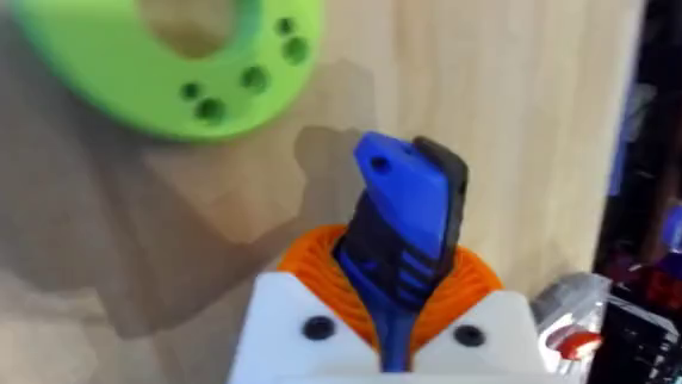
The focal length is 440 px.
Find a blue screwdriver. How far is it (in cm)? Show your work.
Location: (400, 215)
Endpoints: (339, 241), (452, 264)
Span in the image = sqrt((452 - 339)^2 + (264 - 241)^2) = 115 px
True span ≈ 4.7 cm
Depth = focal length * true span / span in the image = 440 * 4.7 / 115 = 18.0 cm
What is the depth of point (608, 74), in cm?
39.5
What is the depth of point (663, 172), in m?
1.134
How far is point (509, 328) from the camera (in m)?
0.140
